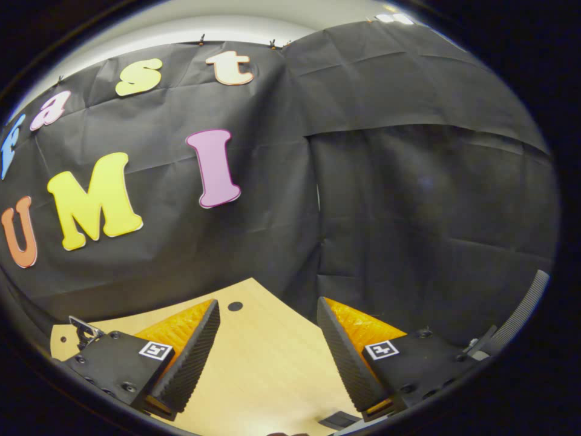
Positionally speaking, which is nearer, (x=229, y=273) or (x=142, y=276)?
(x=142, y=276)

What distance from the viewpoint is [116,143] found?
46.4 cm

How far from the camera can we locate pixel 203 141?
2.260 feet

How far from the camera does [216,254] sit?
798 mm

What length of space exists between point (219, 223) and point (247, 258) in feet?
0.807

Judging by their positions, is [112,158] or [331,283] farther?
[331,283]

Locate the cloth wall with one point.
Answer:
(394, 211)

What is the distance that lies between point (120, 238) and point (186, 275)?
1.102ft

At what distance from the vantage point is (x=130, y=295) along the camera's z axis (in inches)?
20.88

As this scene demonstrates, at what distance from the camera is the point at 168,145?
2.004 ft

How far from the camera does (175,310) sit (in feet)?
2.027

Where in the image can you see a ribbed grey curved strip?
[523, 309]

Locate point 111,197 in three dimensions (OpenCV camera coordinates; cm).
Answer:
(-66.1, -9.4, 49.4)

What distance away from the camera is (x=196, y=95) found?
2.098ft

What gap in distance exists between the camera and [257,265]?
94.3 cm

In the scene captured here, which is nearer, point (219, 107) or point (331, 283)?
point (219, 107)

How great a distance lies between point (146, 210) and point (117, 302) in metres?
0.473

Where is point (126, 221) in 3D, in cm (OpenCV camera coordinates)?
(-61.0, 1.0, 54.1)

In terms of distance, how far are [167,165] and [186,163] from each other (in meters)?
0.080
